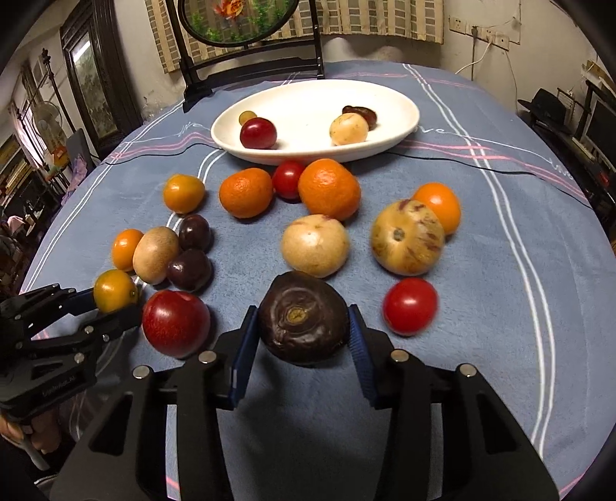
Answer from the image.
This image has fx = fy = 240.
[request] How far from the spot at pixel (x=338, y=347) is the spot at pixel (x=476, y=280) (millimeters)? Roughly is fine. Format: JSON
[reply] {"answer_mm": 105}
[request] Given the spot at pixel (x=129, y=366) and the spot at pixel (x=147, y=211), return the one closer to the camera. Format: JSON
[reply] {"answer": "spot at pixel (x=129, y=366)"}
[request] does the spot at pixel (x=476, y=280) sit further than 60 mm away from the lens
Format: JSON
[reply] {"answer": true}
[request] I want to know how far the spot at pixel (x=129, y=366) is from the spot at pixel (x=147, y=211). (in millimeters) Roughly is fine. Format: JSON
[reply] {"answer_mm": 172}
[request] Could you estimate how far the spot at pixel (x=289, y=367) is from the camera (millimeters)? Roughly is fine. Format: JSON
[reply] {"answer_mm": 116}
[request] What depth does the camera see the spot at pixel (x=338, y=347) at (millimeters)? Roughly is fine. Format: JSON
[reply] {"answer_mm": 103}
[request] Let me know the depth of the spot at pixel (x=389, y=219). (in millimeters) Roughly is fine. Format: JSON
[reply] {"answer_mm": 131}
